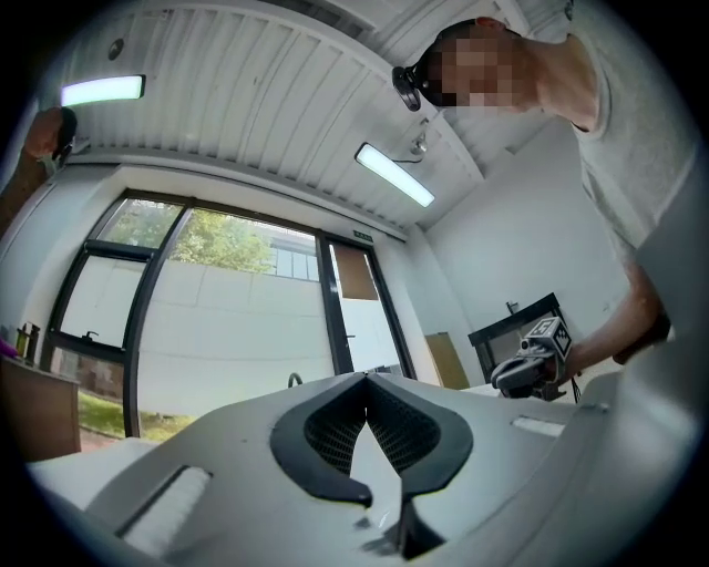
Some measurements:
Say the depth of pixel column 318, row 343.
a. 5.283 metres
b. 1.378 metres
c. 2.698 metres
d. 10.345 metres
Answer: b
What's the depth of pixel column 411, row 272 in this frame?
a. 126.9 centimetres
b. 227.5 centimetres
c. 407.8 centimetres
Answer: b
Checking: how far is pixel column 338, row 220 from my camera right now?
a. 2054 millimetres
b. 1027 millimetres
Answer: a
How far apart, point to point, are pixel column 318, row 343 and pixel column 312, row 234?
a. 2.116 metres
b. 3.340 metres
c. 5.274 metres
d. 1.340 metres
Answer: d
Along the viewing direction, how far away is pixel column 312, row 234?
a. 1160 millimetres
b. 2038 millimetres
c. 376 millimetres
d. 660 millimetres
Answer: b
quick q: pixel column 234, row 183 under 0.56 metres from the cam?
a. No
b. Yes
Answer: a
